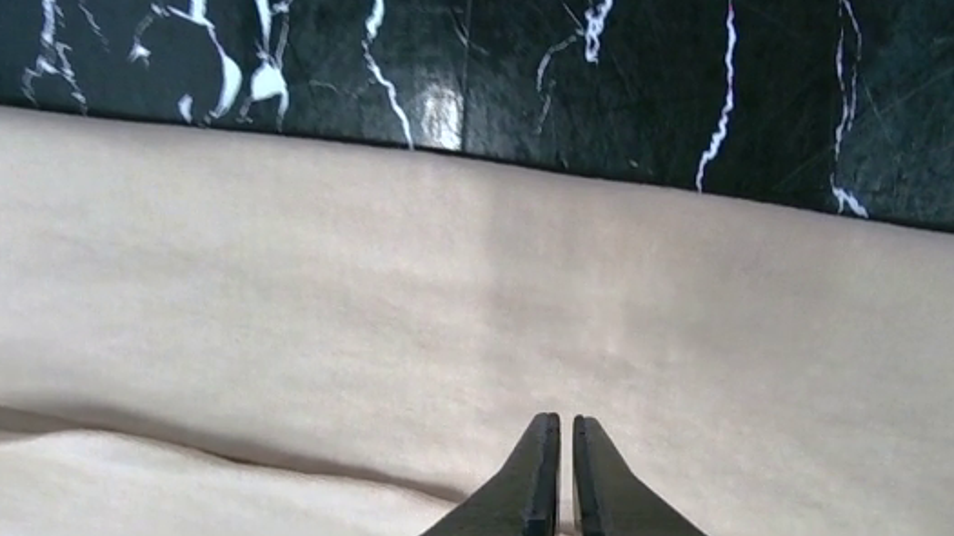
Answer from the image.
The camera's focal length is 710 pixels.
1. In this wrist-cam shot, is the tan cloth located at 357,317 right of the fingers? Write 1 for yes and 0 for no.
0
